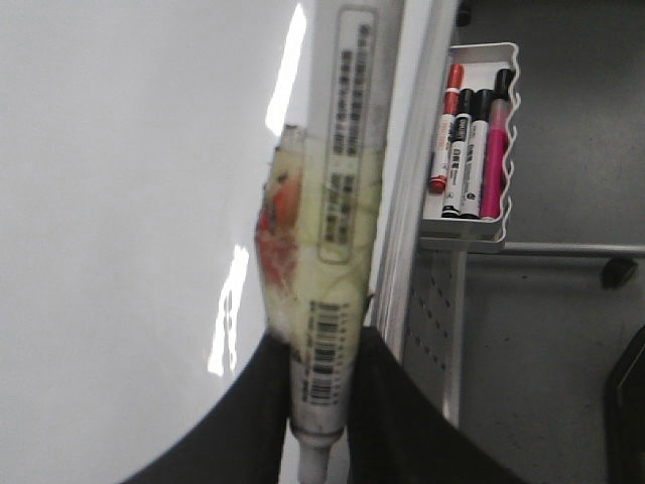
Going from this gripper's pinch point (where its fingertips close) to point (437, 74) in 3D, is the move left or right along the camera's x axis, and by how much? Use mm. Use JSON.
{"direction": "right", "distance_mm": 73}

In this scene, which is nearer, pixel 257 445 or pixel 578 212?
pixel 257 445

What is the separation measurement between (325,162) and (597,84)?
52.65 inches

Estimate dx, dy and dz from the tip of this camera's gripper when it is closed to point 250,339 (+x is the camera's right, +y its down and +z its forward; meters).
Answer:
(-0.032, 0.020, 0.108)

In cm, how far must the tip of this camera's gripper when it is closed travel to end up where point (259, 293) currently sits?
11.8

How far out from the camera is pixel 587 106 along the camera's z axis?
3.877 ft

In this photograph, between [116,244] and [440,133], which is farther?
[440,133]

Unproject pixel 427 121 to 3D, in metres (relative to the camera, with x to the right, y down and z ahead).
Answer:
(0.063, -0.060, 0.300)

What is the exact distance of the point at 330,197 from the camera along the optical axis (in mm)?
79

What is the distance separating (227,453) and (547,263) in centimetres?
112.8

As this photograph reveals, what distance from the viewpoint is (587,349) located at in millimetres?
989

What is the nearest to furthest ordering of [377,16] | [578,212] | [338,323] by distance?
[377,16] < [338,323] < [578,212]

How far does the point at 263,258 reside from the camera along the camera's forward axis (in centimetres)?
10.0

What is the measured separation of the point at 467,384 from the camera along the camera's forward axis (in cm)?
103.5

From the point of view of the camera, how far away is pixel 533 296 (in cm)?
106.4

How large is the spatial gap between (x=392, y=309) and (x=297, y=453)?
8.9cm

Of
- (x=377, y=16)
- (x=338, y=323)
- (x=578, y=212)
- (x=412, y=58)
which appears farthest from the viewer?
(x=578, y=212)

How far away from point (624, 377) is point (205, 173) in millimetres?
948

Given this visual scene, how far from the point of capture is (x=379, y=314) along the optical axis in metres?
0.26

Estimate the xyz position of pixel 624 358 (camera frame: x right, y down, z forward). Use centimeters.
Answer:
(56.1, 25.5, 93.5)

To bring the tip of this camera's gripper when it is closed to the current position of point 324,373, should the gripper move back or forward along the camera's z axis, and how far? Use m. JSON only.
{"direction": "back", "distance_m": 0.022}

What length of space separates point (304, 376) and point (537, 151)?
120.7 centimetres

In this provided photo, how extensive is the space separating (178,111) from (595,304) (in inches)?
39.82

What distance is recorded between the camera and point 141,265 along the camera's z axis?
233 millimetres

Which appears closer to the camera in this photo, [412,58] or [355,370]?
[355,370]

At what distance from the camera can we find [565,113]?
1190mm

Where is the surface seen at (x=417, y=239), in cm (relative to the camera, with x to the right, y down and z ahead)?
(5.2, 1.0, 27.4)
